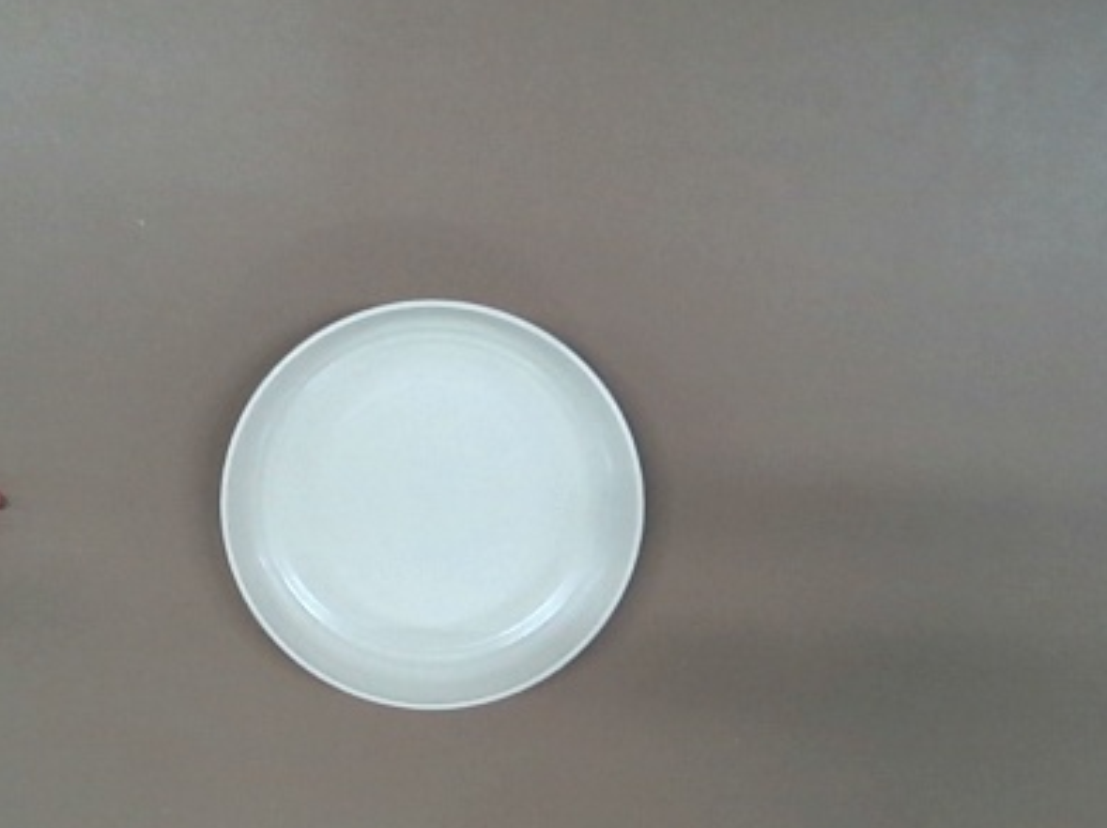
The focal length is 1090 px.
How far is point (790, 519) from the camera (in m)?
0.538
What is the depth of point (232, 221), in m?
0.508
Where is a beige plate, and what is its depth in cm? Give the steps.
Location: (435, 502)
Edges: (221, 506), (646, 506)
Apparent span = 646 - 221 = 425 px
Actual span ≈ 20.0 cm
Distance = focal length × actual span / apparent span = 1090 × 20.0 / 425 = 51.3 cm
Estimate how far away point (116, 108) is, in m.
0.497
